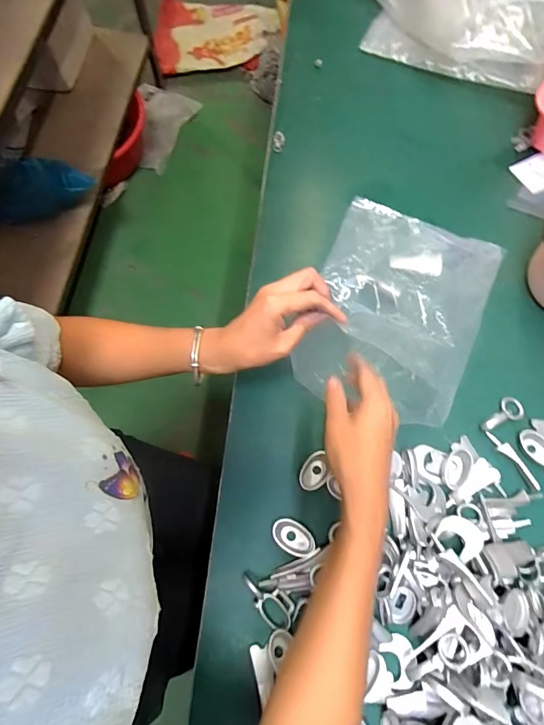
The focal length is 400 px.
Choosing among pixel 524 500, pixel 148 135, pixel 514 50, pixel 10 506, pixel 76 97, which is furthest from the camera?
pixel 148 135

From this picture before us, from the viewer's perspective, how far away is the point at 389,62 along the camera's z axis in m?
0.644

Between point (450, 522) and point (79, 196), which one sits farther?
point (79, 196)

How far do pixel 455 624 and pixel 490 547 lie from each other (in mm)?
82

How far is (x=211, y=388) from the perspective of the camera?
1314 millimetres

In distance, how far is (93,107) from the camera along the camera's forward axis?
121.9 cm

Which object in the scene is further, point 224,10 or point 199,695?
point 224,10

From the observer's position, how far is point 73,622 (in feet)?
0.748

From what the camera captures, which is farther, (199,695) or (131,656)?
(199,695)

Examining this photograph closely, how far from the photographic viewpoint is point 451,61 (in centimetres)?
61.5

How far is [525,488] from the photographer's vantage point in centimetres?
45.3

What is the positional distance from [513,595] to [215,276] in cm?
120.1

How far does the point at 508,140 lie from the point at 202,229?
98.2 centimetres

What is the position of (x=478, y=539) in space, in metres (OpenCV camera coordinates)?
(0.207, 0.177, 0.410)

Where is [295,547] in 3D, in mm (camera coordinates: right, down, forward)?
(24, 193, 425)

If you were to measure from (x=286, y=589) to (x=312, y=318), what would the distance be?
27.2 centimetres

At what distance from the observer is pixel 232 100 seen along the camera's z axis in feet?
5.124

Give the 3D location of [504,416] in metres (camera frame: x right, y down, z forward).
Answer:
(0.266, 0.061, 0.466)

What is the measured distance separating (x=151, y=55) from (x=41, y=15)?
626 millimetres

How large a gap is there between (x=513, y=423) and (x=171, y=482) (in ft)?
1.516

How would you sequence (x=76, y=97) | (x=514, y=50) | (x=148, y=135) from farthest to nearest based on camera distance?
(x=148, y=135)
(x=76, y=97)
(x=514, y=50)

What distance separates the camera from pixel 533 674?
0.374 metres

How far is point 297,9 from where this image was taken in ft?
2.095
